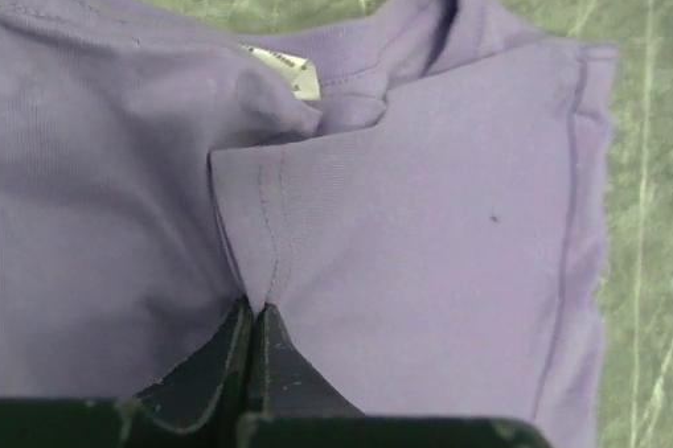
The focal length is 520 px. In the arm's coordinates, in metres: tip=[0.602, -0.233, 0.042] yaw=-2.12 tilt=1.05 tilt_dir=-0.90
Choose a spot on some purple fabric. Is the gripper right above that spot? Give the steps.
Purple fabric: at (105, 175)
Where the gripper would land: (237, 311)
Error right in the image ≈ -0.042 m
Error up in the image ≈ 0.036 m
Image right, in the arm's axes = (cos(yaw), sin(yaw)) = (cos(-2.12), sin(-2.12)) = (-0.522, -0.853)
Image up, in the arm's axes = (-sin(yaw), cos(yaw)) = (0.853, -0.522)
Move = error right × image right + error up × image up = -0.042 × (-0.522, -0.853) + 0.036 × (0.853, -0.522) = (0.053, 0.017) m
Target = tip + move = (0.602, -0.233) + (0.053, 0.017) = (0.655, -0.216) m
Distance to move = √(0.053² + 0.017²) = 0.056 m
Lined up (within 0.02 m)? 0.056 ≥ 0.02, so no
